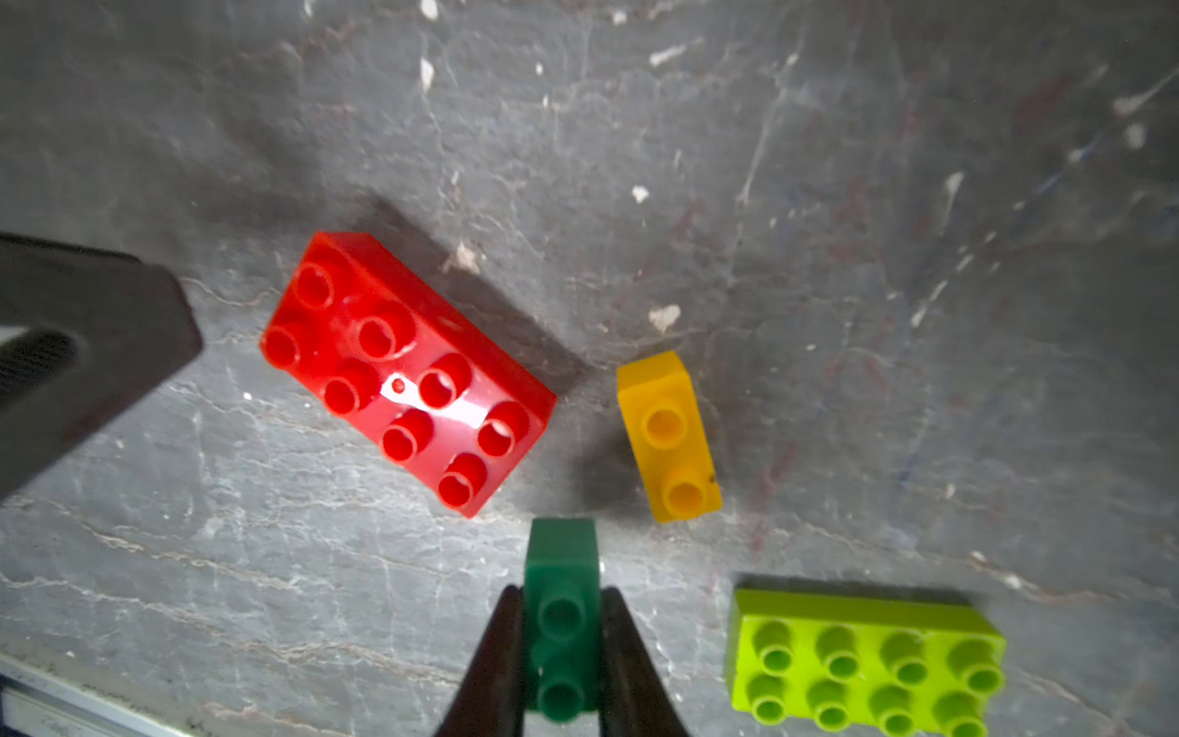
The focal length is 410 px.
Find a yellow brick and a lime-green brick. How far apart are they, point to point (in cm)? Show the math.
Yellow brick: pixel (657, 397), depth ≈ 8.8 cm
Lime-green brick: pixel (841, 661), depth ≈ 10.9 cm
Gap in the image plane ≈ 8.6 cm
Depth gap = 10.9 − 8.8 = 2.1 cm
Total distance = √(gap in the image plane² + depth gap²) = √(8.6² + 2.1²) = 8.9 cm
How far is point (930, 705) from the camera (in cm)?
11.0
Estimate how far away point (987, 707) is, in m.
0.121
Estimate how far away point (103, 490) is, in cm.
13.9
